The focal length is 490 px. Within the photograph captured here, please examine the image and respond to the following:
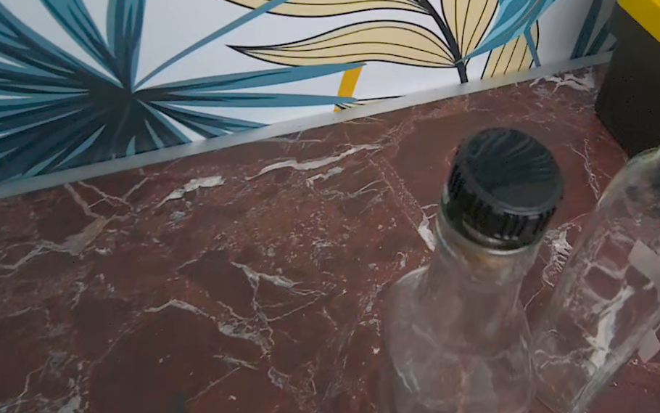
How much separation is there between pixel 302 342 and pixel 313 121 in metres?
0.24

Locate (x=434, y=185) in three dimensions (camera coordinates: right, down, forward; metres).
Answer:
(0.104, -0.019, 0.467)

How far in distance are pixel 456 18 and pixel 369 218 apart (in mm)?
242

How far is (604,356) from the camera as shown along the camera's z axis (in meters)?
0.26

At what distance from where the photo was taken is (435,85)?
1.894 ft

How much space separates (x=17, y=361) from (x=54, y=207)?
0.13 metres

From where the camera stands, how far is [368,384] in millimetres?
365

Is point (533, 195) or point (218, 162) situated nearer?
point (533, 195)

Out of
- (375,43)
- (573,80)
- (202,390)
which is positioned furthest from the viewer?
(573,80)

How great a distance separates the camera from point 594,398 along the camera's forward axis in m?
0.34

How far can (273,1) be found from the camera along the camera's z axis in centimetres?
45.7

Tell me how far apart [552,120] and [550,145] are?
0.04m

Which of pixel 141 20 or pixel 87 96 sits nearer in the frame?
pixel 141 20

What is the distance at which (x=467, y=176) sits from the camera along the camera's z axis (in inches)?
4.39

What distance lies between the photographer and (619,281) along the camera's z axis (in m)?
0.22

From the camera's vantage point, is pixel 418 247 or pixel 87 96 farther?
pixel 87 96

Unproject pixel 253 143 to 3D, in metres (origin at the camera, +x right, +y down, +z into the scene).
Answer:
(-0.071, -0.061, 0.515)

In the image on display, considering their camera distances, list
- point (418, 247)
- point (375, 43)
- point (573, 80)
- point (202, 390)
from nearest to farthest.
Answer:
1. point (202, 390)
2. point (418, 247)
3. point (375, 43)
4. point (573, 80)

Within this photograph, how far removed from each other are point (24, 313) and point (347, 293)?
0.23 metres

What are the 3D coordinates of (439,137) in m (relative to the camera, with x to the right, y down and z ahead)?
(0.118, -0.069, 0.503)

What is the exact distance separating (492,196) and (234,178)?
400mm

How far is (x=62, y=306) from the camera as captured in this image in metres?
0.42

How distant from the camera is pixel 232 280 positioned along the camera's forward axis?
1.395 ft
